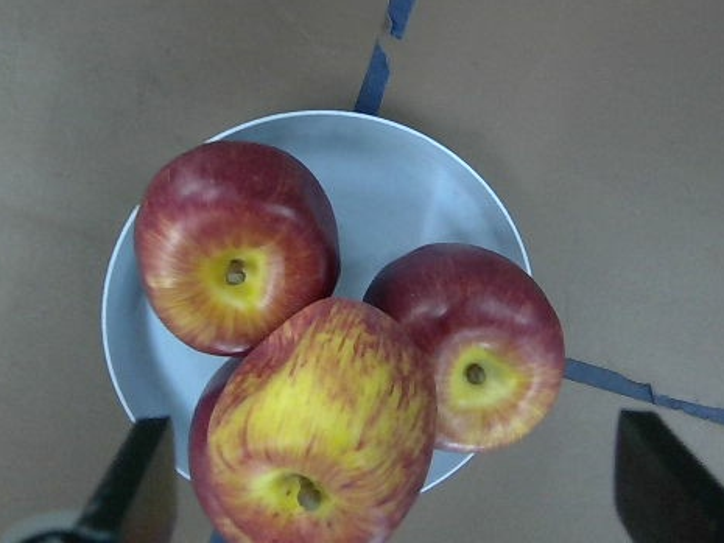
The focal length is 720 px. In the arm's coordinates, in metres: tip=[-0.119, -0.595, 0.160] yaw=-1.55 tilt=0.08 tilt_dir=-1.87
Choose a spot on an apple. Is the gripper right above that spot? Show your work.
Apple: at (235, 231)
Where the gripper would land: (368, 349)
Gap right in the picture ≈ -0.040 m
Gap up in the picture ≈ 0.029 m
Picture right, in the arm's axes = (cos(yaw), sin(yaw)) = (cos(-1.55), sin(-1.55)) = (0.021, -1.000)
Picture up, in the arm's axes = (-sin(yaw), cos(yaw)) = (1.000, 0.021)
Move = gap right × picture right + gap up × picture up = -0.040 × (0.021, -1.000) + 0.029 × (1.000, 0.021) = (0.028, 0.041) m
New position = tip + move = (-0.119, -0.595) + (0.028, 0.041) = (-0.091, -0.554) m
Length of the move = √(0.028² + 0.041²) = 0.050 m
Lined up (within 0.02 m)? 0.050 ≥ 0.02, so no
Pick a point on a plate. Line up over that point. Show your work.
Plate: at (402, 193)
Where the gripper would land: (368, 349)
Gap right in the picture ≈ 0.027 m
Gap up in the picture ≈ 0.028 m
Picture right, in the arm's axes = (cos(yaw), sin(yaw)) = (cos(-1.55), sin(-1.55)) = (0.021, -1.000)
Picture up, in the arm's axes = (-sin(yaw), cos(yaw)) = (1.000, 0.021)
Move = gap right × picture right + gap up × picture up = 0.027 × (0.021, -1.000) + 0.028 × (1.000, 0.021) = (0.029, -0.026) m
New position = tip + move = (-0.119, -0.595) + (0.029, -0.026) = (-0.090, -0.621) m
Length of the move = √(0.029² + (-0.026)²) = 0.039 m
Lined up to begin with (within 0.02 m)? 0.039 ≥ 0.02, so no
